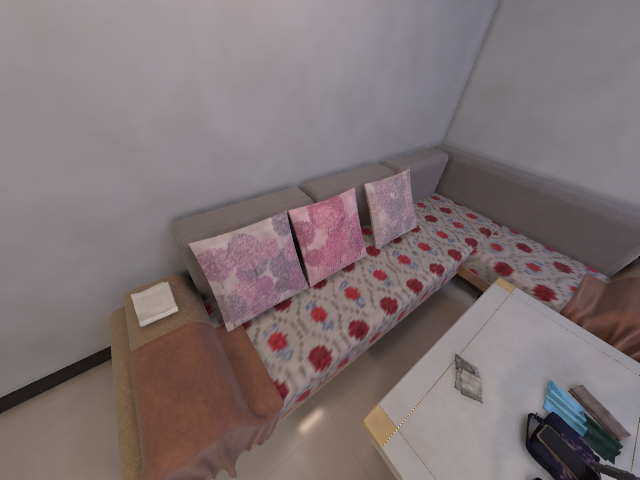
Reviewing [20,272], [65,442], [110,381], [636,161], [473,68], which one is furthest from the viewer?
[473,68]

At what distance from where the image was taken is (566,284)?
60.69 inches

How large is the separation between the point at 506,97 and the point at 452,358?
2.15 m

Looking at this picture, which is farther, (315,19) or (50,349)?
(50,349)

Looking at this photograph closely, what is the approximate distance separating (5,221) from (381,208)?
1776 millimetres

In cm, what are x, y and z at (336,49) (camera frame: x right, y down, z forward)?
(8.8, -101.1, 120.0)

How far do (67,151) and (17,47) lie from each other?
293 millimetres

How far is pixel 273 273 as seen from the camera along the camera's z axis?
1185 mm

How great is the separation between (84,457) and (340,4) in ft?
8.27

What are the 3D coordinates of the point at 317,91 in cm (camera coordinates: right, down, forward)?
(-1.4, -83.3, 126.7)

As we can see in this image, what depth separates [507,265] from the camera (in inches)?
65.00

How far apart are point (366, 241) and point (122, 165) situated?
1.47 meters

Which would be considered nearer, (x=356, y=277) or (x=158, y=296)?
(x=158, y=296)

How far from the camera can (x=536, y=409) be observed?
95.6 cm

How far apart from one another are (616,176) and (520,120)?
0.74 metres

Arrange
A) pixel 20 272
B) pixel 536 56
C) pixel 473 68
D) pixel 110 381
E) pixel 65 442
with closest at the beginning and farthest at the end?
pixel 20 272 < pixel 65 442 < pixel 110 381 < pixel 536 56 < pixel 473 68

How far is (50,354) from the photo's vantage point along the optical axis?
3.918 ft

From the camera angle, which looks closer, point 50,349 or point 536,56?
point 50,349

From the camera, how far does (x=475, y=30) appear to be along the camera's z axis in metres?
1.76

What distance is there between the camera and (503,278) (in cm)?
164.8

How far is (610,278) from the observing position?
63.53 inches

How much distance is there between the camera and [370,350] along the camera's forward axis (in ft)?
5.13

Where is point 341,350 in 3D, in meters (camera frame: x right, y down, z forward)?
(0.108, 0.555, 1.135)
